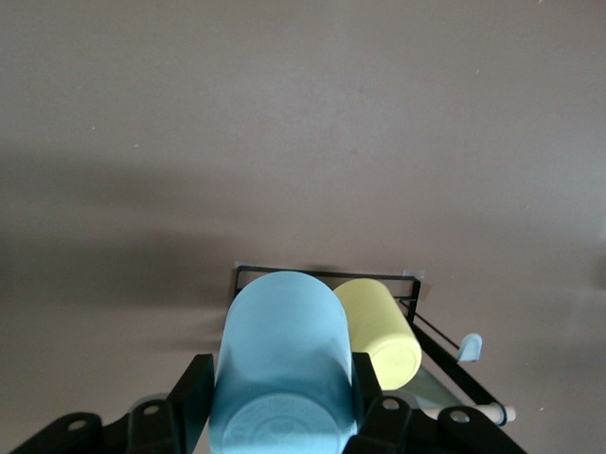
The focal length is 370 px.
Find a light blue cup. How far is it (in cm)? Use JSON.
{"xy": [282, 401], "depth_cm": 12.7}
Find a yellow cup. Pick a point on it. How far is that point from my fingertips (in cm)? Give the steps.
Where the fingertips would meet: at (282, 369), depth ≈ 16.4 cm
Yellow cup: at (380, 330), depth ≈ 30.5 cm
Ahead = object depth - fingertip depth = 30.5 - 16.4 = 14.1 cm
Right of the fingertips ≈ 7.2 cm
Down from the fingertips ≈ 2.1 cm
Total distance = √(ahead² + right² + down²) = √(14.1² + 7.2² + 2.1²) = 16.0 cm
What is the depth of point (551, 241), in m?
0.525
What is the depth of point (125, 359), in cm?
40.9
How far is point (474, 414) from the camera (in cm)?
10.5
